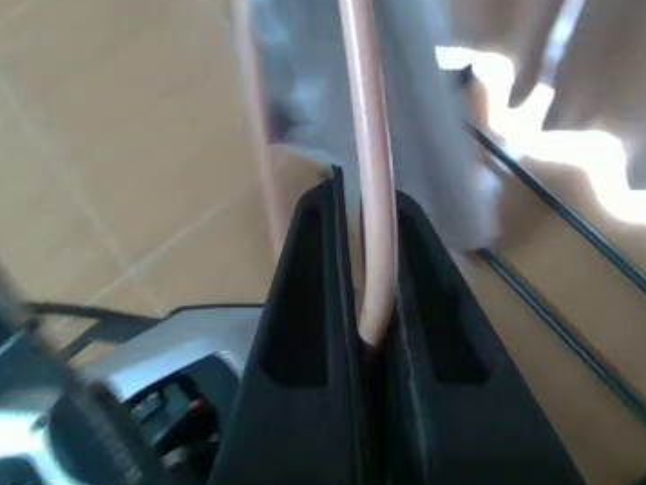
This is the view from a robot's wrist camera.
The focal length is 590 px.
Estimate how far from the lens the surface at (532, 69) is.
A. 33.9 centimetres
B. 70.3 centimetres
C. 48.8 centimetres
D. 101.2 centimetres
D
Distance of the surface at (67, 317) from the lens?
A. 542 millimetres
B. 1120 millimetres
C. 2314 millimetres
B
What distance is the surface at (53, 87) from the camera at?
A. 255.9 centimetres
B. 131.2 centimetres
B
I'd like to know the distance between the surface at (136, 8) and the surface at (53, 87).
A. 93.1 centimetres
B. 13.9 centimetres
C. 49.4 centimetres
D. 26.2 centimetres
D
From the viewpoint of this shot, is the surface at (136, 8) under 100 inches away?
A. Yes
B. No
A
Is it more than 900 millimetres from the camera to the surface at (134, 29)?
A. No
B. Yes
B
